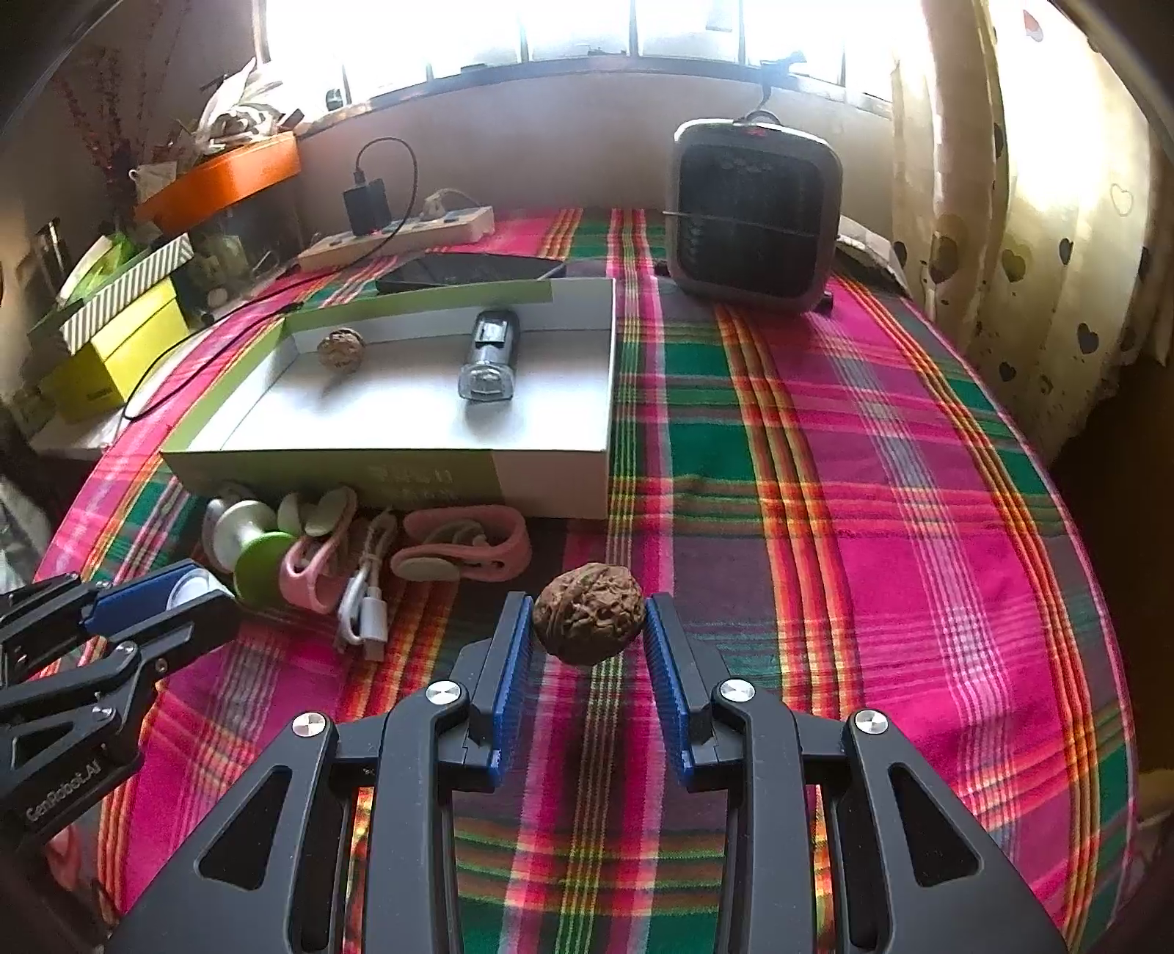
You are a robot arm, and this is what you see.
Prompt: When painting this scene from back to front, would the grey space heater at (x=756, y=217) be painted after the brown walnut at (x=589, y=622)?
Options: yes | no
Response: no

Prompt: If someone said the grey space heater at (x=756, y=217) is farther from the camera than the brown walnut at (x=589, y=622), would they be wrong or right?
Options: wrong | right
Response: right

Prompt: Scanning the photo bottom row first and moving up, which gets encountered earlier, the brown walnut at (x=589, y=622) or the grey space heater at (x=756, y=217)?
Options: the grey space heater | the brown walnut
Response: the brown walnut

